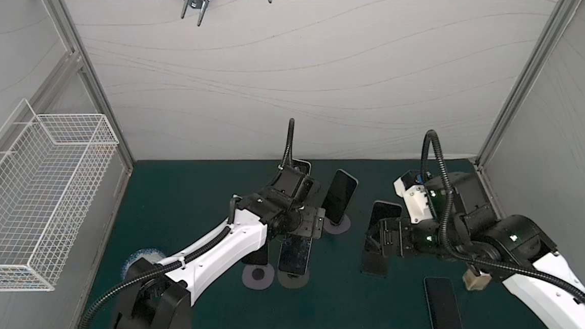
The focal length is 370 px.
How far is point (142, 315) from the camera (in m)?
0.49
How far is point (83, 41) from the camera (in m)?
0.94
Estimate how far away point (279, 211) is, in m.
0.62
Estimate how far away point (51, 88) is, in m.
0.83
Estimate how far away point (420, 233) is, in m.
0.63
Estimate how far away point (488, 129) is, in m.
1.19
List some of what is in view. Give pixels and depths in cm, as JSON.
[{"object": "grey round stand", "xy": [291, 281], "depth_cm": 97.0}, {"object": "centre cracked phone", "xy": [296, 259], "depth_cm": 91.6}, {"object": "black stand", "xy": [376, 263], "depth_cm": 101.6}, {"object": "white wire basket", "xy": [8, 224], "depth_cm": 68.9}, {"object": "grey round stand", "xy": [257, 276], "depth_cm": 98.1}]
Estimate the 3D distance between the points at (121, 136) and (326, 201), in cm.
67.9
